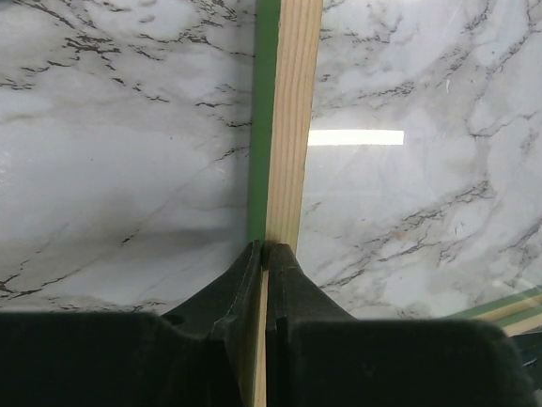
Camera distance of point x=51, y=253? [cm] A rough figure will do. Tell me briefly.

Around 14 cm.

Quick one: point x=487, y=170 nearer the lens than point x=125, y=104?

Nope.

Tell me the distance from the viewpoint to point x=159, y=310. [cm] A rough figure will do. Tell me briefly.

17 cm, roughly.

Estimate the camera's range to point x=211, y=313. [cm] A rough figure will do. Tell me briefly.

About 8 cm from the camera.

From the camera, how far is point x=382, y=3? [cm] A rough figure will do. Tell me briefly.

Around 15 cm.

